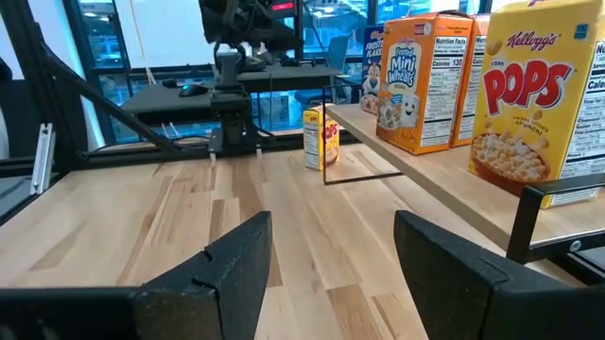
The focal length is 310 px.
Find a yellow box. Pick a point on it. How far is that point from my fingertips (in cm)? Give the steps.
Where the fingertips would meet: pixel (338, 223), depth ≈ 10.9 cm
Yellow box: pixel (314, 117), depth ≈ 60.6 cm
Forward = object depth − fingertip depth = 60.6 − 10.9 = 49.7 cm
Right of the fingertips ≈ 0.1 cm
Down from the fingertips ≈ -12.4 cm
Total distance = √(forward² + right² + down²) = √(49.7² + 0.1² + (-12.4)²) = 51.2 cm
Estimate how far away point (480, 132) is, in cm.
23.8
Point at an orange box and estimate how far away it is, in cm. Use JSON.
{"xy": [475, 50], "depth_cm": 27.1}
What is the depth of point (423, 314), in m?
0.086
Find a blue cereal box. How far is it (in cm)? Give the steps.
Location: (374, 31)
Edge pixels: (368, 111), (374, 25)
Size in pixels = √((374 − 368)² + (111 − 25)²) = 86 px
Physical size ≈ 11.9 cm
Distance from the camera = focal length × physical size / size in pixels = 310 × 11.9 / 86 = 42.9 cm
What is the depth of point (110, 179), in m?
0.621
